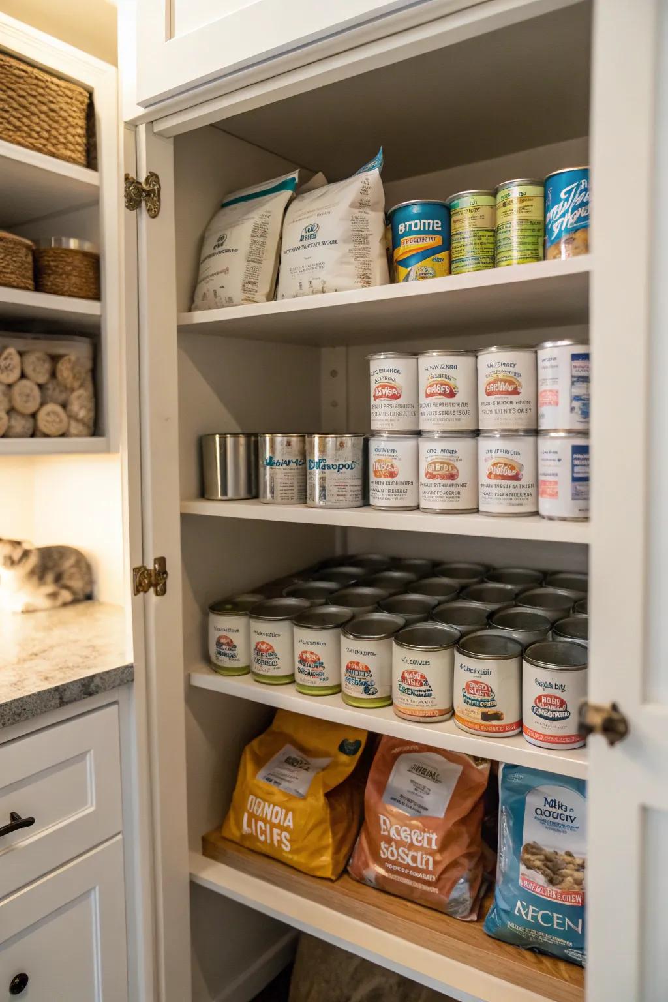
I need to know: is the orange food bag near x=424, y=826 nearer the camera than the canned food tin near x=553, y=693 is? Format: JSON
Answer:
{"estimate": false}
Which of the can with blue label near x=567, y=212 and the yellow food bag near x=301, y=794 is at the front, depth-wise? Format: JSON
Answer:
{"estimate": "can with blue label"}
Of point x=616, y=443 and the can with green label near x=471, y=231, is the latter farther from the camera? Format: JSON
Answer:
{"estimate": true}
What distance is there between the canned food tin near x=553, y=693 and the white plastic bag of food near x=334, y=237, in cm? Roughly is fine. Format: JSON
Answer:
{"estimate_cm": 60}
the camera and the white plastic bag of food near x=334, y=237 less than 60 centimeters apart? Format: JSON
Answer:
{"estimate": false}
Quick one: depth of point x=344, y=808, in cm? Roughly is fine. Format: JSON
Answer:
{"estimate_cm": 140}
